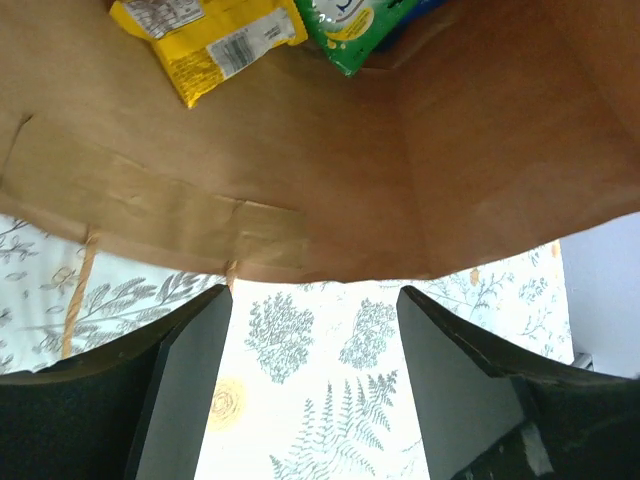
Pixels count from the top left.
(1) Suppose a hand presses on the camera-view left side of the yellow packet at 205,40 and shoves it sideways; will the yellow packet at 205,40 go toward the gripper or away from the gripper? Return JSON.
Solution: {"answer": "toward the gripper"}
(2) Which should a helper touch first if told to work through the objects from left to right in this photo, the green packet at 347,27 or the yellow packet at 205,40? Return JSON.
Solution: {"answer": "the yellow packet"}
